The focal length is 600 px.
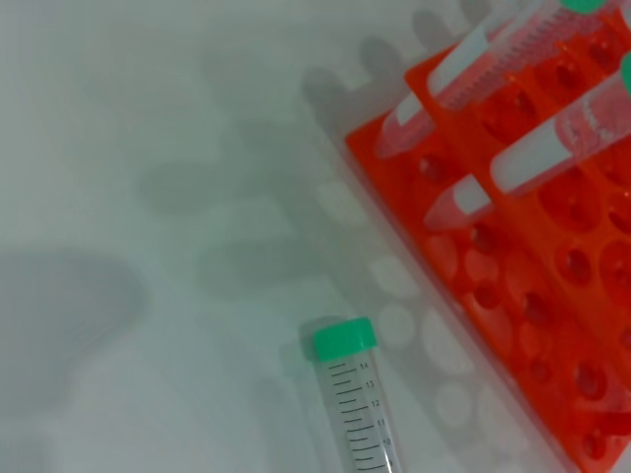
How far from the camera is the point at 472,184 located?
202 mm

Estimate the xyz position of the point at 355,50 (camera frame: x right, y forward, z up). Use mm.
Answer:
(20, 261, 82)

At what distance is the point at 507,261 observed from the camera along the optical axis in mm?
242

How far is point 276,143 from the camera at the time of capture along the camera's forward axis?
22.9 centimetres

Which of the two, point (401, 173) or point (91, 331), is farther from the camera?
point (401, 173)

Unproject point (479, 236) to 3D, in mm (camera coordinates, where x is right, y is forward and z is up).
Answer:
(70, 247, 1)

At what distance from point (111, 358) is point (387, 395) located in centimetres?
9.4

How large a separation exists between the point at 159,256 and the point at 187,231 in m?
0.014

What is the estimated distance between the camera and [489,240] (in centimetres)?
24.6

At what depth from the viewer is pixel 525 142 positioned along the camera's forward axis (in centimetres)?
18.2

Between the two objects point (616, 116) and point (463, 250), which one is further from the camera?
point (463, 250)

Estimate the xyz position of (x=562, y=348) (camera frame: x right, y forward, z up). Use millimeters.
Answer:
(99, 238, -43)

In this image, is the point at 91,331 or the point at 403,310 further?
the point at 403,310

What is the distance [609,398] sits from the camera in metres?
0.238

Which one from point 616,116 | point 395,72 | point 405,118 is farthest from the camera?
point 395,72

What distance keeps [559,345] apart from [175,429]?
150 mm

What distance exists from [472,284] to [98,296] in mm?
137

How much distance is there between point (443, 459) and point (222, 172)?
0.128m

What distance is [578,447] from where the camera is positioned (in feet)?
0.753

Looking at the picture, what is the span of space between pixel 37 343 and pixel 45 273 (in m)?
0.021

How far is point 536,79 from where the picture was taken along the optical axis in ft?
0.738

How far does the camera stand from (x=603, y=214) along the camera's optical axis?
8.20 inches

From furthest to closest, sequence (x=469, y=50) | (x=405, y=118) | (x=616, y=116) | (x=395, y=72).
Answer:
(x=395, y=72) > (x=405, y=118) > (x=469, y=50) > (x=616, y=116)
